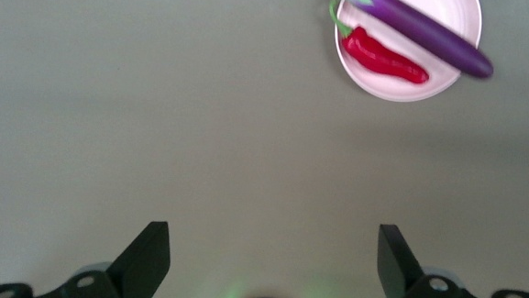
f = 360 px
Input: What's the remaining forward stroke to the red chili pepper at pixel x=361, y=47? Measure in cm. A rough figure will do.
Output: Roughly 33 centimeters.
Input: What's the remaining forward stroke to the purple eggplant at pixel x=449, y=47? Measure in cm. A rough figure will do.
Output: Roughly 30 centimeters.
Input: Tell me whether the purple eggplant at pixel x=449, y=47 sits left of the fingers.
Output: No.
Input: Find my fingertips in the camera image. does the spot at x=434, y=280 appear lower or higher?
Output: Lower.
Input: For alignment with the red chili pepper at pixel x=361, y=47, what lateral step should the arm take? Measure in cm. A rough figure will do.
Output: Right by 10 centimeters.
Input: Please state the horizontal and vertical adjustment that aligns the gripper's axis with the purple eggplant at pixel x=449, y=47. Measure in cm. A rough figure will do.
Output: Right by 21 centimeters; up by 12 centimeters.
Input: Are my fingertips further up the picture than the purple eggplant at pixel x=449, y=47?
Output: No.
